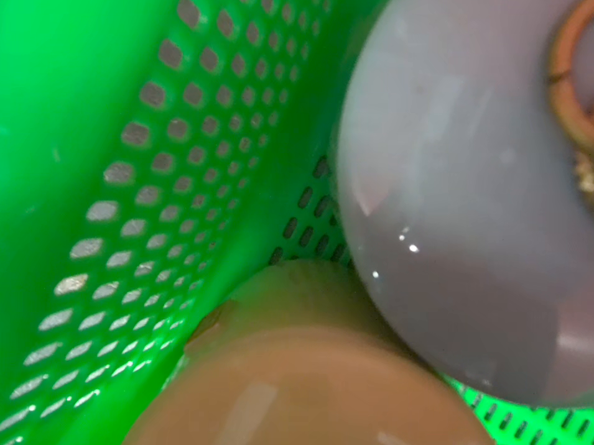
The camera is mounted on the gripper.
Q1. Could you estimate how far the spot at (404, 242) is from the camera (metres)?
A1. 0.065 m

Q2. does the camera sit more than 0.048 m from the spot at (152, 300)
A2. Yep

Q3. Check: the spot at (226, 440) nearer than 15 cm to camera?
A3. Yep

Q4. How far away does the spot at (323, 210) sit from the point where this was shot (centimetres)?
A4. 15.7 cm

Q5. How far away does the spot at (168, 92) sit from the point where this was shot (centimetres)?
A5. 7.9 cm

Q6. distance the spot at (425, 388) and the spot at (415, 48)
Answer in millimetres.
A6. 51 mm

